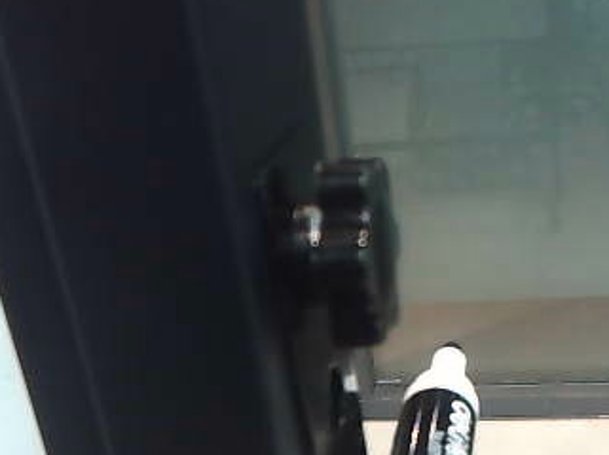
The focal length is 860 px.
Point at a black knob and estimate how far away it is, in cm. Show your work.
Location: (346, 236)
Endpoints: (344, 160), (344, 345)
Size in the image = 345 - 160 = 185 px
Real size: about 2.1 cm
Distance from the camera = focal length * real size / size in the image = 860 * 2.1 / 185 = 9.8 cm
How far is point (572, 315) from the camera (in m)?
1.840
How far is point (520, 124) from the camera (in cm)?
167.8
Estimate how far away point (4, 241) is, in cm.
9.2
